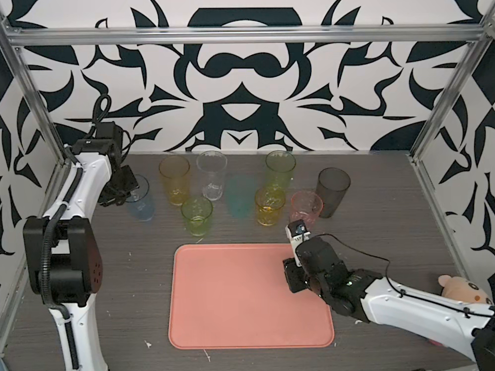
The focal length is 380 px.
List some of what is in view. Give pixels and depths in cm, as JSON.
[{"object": "orange translucent glass", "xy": [175, 168], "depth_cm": 101.6}, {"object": "clear glass", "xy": [211, 165], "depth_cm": 103.8}, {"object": "pink rectangular tray", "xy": [242, 300], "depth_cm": 91.3}, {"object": "yellow glass", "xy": [269, 201], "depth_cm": 105.1}, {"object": "dark grey glass", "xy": [333, 183], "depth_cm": 99.3}, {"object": "teal translucent glass", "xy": [240, 197], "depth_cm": 101.5}]
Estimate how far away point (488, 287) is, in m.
0.958
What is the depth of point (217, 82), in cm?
108.4
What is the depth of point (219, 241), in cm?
102.3
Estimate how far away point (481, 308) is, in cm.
48.8
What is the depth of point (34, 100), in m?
1.095
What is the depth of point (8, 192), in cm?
99.5
